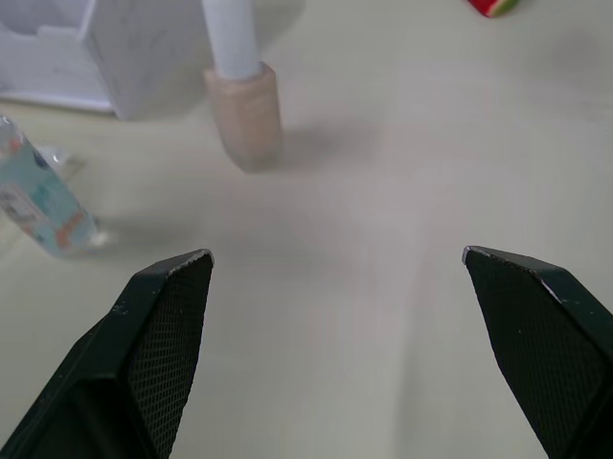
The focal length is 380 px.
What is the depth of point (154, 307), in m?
0.066
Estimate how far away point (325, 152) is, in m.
0.257
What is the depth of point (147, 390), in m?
0.061
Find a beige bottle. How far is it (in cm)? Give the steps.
Position in the image: (241, 83)
Endpoints: (207, 90), (274, 73)
Apparent span = sqrt((274 - 207)**2 + (90 - 73)**2) = 69 px
Real span ~ 3.9 cm
Depth = focal length * real span / apparent span = 380 * 3.9 / 69 = 21.5 cm
